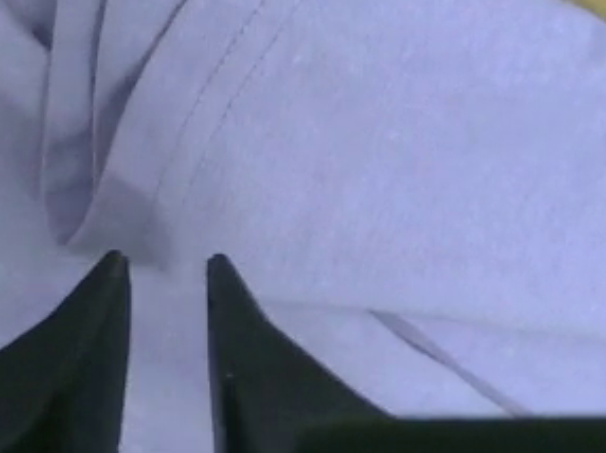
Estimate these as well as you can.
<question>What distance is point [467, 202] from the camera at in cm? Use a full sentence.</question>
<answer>From the viewpoint of this photo, point [467, 202] is 19.4 centimetres away.</answer>
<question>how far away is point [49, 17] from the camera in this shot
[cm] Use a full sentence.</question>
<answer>The distance between the camera and point [49, 17] comes out to 15.9 centimetres.</answer>
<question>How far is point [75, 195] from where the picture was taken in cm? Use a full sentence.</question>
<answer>The distance between the lens and point [75, 195] is 16.8 centimetres.</answer>
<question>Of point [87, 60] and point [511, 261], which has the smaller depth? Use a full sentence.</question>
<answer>Between point [87, 60] and point [511, 261], the one closer to the camera is point [87, 60].</answer>
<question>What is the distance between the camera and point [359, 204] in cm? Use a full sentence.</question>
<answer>Point [359, 204] appears at a camera distance of 18.6 centimetres.</answer>
